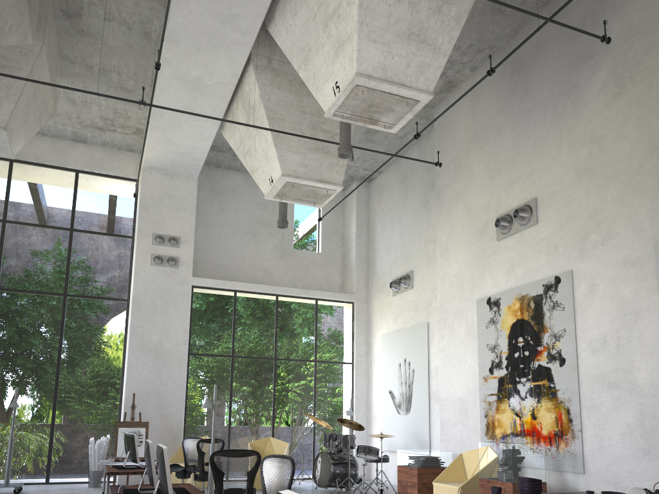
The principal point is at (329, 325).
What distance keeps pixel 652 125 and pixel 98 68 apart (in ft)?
33.5

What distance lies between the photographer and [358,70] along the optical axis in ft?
24.0

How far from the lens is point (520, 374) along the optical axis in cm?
947

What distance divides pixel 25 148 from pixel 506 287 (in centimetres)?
1207

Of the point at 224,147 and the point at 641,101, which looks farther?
the point at 224,147

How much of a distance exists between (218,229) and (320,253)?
3042 mm

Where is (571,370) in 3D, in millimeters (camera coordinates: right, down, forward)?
(3614, 677, 8454)

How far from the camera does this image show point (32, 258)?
2947 centimetres

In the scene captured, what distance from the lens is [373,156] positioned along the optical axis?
49.7 feet

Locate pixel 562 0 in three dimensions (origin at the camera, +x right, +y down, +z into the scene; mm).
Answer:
(3816, -5338, 9272)

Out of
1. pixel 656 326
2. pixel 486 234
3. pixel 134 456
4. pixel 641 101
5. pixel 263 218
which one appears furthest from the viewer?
pixel 263 218

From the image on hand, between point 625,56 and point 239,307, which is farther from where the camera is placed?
point 239,307

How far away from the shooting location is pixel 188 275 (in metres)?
14.4

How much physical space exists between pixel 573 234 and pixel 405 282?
572 centimetres

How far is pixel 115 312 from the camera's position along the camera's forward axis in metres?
31.3

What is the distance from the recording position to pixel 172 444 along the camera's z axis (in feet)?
44.6

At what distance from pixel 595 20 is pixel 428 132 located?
550cm

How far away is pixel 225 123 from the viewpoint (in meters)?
12.2

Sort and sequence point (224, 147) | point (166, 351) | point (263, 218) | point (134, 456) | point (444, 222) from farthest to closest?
point (263, 218) > point (224, 147) > point (166, 351) > point (444, 222) > point (134, 456)

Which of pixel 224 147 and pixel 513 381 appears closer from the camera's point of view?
pixel 513 381

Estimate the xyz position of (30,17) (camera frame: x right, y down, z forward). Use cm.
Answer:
(-426, -439, 805)

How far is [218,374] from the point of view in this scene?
28277 mm

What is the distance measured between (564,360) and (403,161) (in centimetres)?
818
